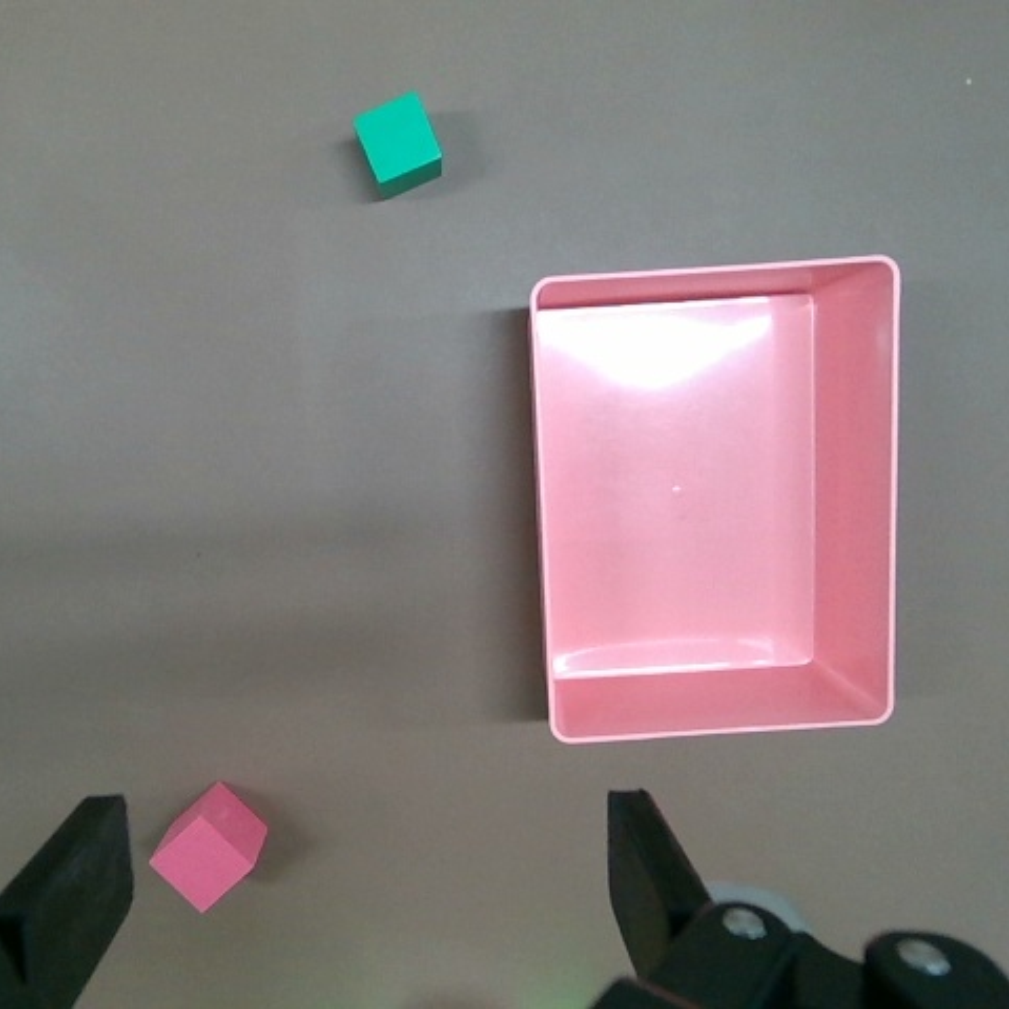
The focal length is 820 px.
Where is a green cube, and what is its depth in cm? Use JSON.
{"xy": [396, 143], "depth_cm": 56.8}
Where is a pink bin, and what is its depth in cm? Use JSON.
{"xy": [715, 497], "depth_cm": 64.8}
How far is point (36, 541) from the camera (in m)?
0.662
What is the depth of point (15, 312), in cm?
63.6
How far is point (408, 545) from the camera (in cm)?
65.8
